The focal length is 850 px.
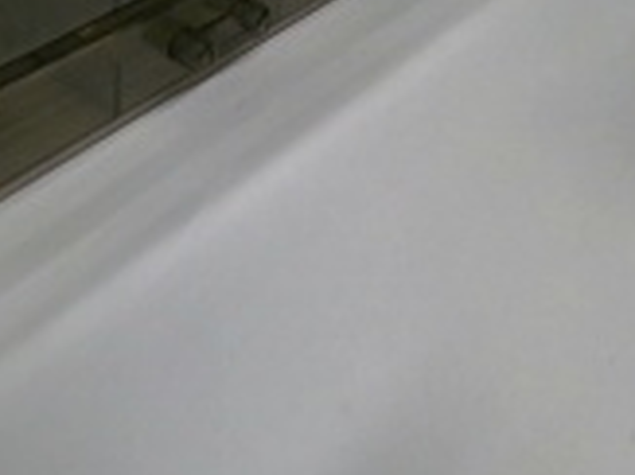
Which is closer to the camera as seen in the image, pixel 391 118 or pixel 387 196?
pixel 387 196

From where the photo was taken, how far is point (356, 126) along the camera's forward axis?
26.1 centimetres

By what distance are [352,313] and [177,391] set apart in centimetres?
5.0

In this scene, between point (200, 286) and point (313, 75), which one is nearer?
point (200, 286)

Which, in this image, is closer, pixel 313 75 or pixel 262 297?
pixel 262 297

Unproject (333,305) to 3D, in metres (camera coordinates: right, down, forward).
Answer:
(0.004, 0.017, 0.215)

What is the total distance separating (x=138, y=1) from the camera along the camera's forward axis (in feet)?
0.708

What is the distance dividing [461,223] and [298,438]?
0.281ft

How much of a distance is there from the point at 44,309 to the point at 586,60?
21.0 centimetres

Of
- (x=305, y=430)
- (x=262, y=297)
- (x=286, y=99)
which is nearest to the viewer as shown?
(x=305, y=430)

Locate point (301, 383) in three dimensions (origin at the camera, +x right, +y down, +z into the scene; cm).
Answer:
(-0.4, 3.4, 19.8)

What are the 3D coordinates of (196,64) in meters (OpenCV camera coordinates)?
(-0.037, -0.052, 0.254)

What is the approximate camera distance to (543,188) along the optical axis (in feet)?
0.850

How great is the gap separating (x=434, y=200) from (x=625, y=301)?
59mm

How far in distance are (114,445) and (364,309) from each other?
0.236ft

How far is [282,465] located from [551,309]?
0.289 feet

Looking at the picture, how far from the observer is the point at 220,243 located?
22.1 centimetres

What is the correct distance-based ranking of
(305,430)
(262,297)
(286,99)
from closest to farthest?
1. (305,430)
2. (262,297)
3. (286,99)

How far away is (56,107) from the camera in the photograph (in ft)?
0.698

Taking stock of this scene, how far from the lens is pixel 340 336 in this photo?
0.685 ft

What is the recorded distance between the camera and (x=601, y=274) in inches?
9.47

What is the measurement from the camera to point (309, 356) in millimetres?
203

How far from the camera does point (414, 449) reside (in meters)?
0.193
